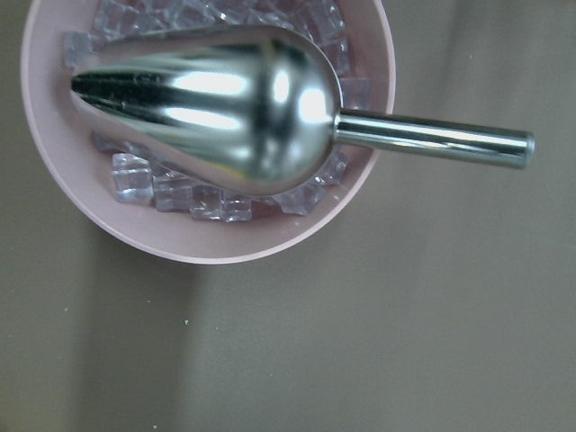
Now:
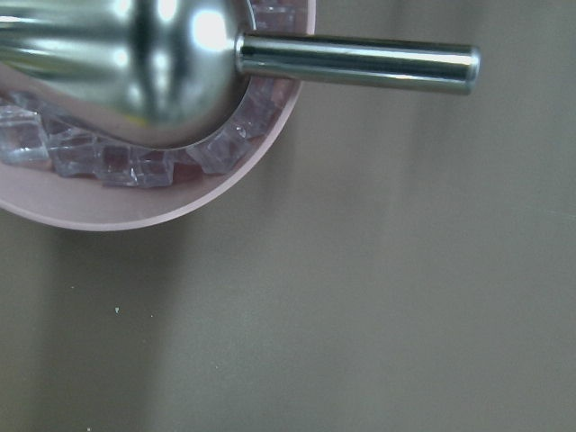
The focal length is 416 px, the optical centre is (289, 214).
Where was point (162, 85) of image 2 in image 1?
[270, 151]
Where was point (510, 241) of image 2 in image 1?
[535, 271]
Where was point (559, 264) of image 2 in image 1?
out of view
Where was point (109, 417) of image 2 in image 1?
[173, 416]
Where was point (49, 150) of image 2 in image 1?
[154, 191]
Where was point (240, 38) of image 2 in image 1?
[338, 115]
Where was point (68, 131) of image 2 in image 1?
[169, 174]
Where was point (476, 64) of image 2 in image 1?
[531, 147]
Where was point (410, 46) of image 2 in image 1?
[478, 130]
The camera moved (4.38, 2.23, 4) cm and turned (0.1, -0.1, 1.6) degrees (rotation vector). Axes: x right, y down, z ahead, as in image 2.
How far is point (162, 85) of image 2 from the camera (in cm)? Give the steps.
Match in image 1: (270, 151)
Lens distortion: small
With the camera's turn undone = (270, 151) rotated by (-0.1, 0.1, -1.6) degrees = (269, 152)
Disparity in x = 269 − 162 = 107 px
Pixels from centre = 269 − 289 = -20 px
Depth = (focal length × move right − pixels from centre × move ahead) / disparity = (416 × 4.38 − (-20) × 4) / 107 = (1822.08 − (-80)) / 107 = 1902.08 / 107 = 17.8 cm
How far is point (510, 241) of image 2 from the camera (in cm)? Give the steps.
Match in image 1: (535, 271)
Lens distortion: small
With the camera's turn undone = (535, 271) rotated by (-0.1, 0.1, -1.6) degrees = (538, 265)
Disparity in x = 538 − 510 = 28 px
Pixels from centre = 538 − 289 = 249 px
Depth = (focal length × move right − pixels from centre × move ahead) / disparity = (416 × 4.38 − 249 × 4) / 28 = (1822.08 − 996) / 28 = 826.08 / 28 = 29.5 cm
